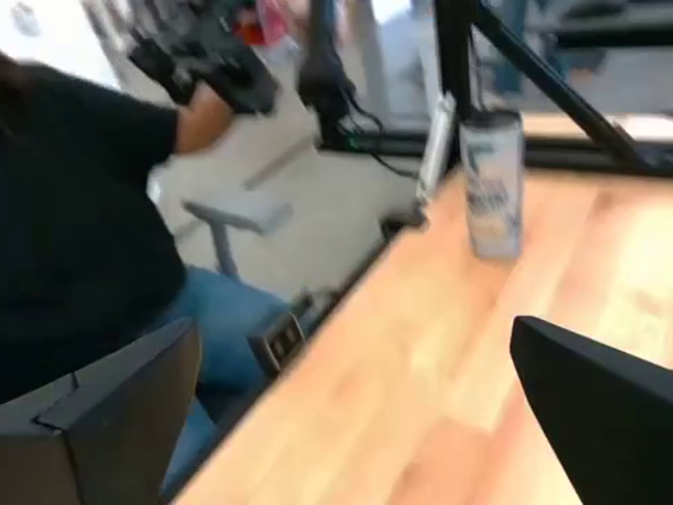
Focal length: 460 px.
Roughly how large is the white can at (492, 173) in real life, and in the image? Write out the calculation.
Real size: about 15.5 cm
Edge pixels: (492, 111), (492, 257)
Apparent size = 257 - 111 = 146 px
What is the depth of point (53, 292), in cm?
65.6
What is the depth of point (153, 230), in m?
0.801
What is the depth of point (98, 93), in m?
0.705
